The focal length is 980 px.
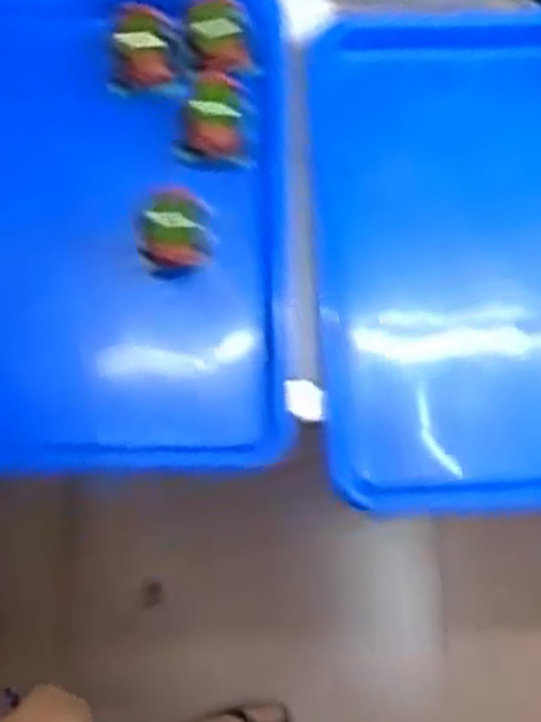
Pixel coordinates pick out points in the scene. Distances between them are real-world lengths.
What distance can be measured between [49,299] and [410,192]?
0.293 metres

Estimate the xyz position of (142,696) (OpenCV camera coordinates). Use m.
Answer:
(-0.162, 0.425, 1.264)

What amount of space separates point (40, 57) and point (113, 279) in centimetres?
16.3

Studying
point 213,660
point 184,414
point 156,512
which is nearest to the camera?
point 184,414

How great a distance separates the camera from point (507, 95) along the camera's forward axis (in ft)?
2.315

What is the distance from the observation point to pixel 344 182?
76.2 centimetres

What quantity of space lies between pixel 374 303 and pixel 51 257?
0.889ft

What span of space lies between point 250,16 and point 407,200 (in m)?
0.193

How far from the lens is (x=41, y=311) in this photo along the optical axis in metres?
0.651

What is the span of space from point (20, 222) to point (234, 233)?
0.479 ft

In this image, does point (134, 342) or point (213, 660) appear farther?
point (213, 660)

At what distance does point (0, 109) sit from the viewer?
2.210ft

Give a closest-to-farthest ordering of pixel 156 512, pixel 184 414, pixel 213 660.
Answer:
pixel 184 414 < pixel 213 660 < pixel 156 512

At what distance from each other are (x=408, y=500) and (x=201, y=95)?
29.2 cm

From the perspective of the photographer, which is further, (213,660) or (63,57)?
(213,660)

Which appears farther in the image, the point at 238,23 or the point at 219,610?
the point at 219,610

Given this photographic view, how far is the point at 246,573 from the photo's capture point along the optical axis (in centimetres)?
136.0

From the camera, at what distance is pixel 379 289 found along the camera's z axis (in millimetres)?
798

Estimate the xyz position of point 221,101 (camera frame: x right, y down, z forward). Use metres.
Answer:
(-0.032, -0.169, 0.636)

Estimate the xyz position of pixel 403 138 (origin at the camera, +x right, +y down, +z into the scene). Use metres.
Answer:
(0.101, -0.168, 0.740)

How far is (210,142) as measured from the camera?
649 millimetres

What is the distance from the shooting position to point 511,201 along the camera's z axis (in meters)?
0.752

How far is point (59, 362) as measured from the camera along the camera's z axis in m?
0.638
